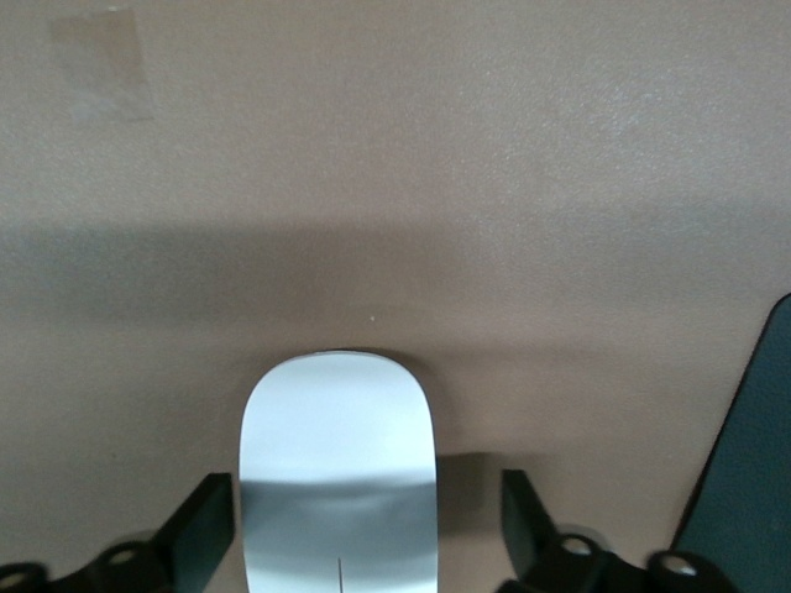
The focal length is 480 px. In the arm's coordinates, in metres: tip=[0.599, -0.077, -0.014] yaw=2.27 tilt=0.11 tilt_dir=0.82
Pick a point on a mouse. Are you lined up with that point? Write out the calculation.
Mouse: pixel (338, 476)
Spot straight below the gripper: (369, 482)
Offset right in the picture ≈ -0.007 m
Offset up in the picture ≈ 0.016 m
Picture right, in the arm's axes = (cos(yaw), sin(yaw)) = (cos(2.27), sin(2.27)) = (-0.644, 0.765)
Picture up, in the arm's axes = (-sin(yaw), cos(yaw)) = (-0.765, -0.644)
Move = offset right · picture right + offset up · picture up = -0.007 · (-0.644, 0.765) + 0.016 · (-0.765, -0.644) = (-0.008, -0.016) m
Target = tip + move = (0.599, -0.077) + (-0.008, -0.016) = (0.591, -0.093) m
Length of the move = √((-0.008)² + (-0.016)²) = 0.018 m
Lined up (within 0.02 m)? 0.018 < 0.02, so yes
